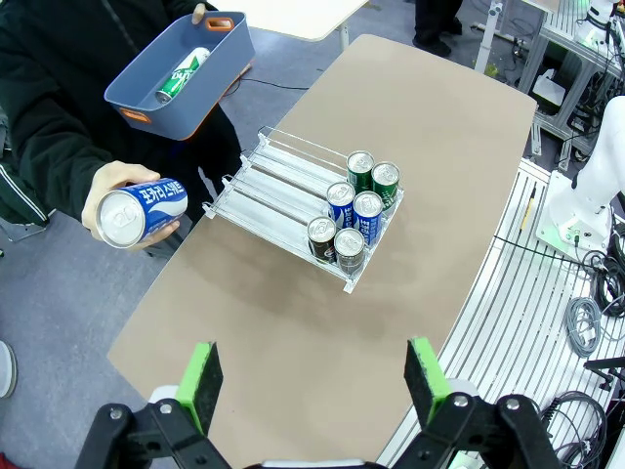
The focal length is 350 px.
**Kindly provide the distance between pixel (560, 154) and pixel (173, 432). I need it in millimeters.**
2308 millimeters.

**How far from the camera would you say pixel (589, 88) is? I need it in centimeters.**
152.3 centimeters.

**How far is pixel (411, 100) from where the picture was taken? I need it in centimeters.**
86.9 centimeters.

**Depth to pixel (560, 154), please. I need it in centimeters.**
172.2 centimeters.

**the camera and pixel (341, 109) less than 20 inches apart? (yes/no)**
No.

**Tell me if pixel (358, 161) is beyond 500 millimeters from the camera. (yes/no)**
Yes.

